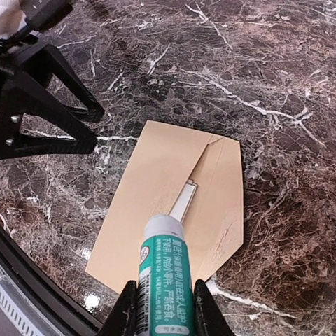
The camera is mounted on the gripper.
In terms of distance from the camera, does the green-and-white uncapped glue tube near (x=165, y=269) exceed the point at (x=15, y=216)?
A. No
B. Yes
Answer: A
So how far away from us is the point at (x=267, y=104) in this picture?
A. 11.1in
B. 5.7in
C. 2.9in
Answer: A
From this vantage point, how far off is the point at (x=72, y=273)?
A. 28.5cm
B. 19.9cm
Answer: A
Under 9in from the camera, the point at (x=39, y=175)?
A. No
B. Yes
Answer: A
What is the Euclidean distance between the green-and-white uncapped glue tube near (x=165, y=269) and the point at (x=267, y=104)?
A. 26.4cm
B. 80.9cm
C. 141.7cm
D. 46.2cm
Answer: A
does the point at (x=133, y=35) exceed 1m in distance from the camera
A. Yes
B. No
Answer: B
